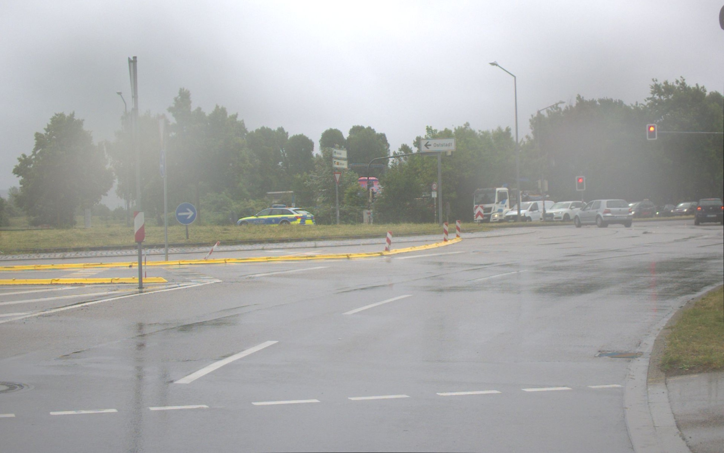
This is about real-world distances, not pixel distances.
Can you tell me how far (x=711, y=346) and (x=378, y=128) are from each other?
3393cm

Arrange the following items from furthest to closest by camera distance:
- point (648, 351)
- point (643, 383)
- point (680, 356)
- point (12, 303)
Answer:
point (12, 303)
point (648, 351)
point (680, 356)
point (643, 383)

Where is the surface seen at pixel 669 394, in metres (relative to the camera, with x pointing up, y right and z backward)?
(-1.35, 2.45, -10.20)

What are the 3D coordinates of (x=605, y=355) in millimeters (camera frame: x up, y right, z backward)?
(-1293, 2404, -12648)

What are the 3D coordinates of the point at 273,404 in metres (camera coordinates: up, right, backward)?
(-1.33, -0.63, -9.51)

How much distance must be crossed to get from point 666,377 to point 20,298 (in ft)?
35.8

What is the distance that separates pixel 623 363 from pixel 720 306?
4060 millimetres

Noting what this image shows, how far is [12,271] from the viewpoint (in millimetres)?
25501

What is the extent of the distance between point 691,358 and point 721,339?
127 cm

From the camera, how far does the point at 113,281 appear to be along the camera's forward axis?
2178 cm

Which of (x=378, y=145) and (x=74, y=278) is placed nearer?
(x=74, y=278)

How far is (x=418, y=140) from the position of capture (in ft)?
150

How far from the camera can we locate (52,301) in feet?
61.4

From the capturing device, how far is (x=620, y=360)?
12299 millimetres

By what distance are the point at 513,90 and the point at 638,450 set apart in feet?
125

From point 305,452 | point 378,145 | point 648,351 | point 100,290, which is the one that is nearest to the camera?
point 305,452

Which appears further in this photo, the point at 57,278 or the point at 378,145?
the point at 378,145

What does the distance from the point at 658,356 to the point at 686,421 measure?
3.92 metres

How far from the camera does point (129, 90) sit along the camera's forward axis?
2075cm

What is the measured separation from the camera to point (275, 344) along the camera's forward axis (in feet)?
43.0

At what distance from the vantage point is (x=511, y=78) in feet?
148

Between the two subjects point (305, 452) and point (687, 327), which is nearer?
point (305, 452)

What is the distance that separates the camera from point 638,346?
13.2 metres
